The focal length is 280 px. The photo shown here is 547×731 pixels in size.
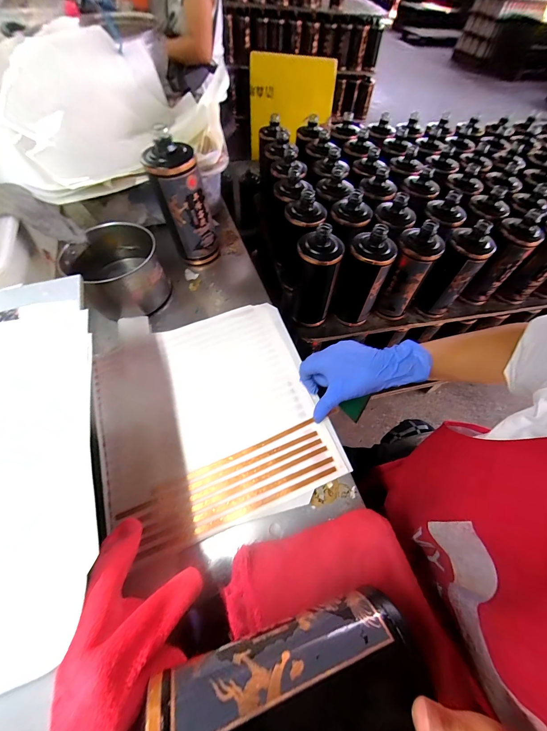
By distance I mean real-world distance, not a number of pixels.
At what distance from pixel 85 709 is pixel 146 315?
0.441m

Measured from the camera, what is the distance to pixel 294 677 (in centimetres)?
15.8

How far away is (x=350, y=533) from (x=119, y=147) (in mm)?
791

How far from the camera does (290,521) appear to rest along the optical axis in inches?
12.51

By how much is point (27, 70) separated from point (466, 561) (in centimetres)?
103.2

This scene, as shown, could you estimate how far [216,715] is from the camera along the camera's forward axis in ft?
0.474

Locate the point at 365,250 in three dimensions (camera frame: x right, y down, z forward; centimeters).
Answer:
(15.5, -19.2, 46.9)

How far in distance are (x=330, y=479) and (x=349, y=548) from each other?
0.086 metres

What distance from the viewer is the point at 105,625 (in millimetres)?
178

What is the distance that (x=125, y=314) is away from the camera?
1.545ft

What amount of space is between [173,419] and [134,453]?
61 mm

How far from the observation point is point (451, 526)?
25.1cm

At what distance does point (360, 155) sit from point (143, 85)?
0.527 meters

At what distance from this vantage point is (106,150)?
0.567 metres

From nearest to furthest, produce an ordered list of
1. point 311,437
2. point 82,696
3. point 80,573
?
point 82,696, point 80,573, point 311,437

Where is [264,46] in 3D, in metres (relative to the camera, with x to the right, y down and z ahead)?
(-0.056, -1.953, 1.774)

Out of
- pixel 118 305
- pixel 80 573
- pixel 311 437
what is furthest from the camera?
pixel 118 305

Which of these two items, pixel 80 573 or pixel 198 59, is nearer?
pixel 80 573

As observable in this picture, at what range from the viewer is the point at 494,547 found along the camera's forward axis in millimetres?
208

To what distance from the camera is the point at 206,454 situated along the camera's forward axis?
0.361m

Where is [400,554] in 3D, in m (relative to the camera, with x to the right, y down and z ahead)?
(0.120, 0.179, 0.253)

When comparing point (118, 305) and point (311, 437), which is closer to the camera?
point (311, 437)

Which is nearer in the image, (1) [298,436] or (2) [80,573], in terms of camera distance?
(2) [80,573]
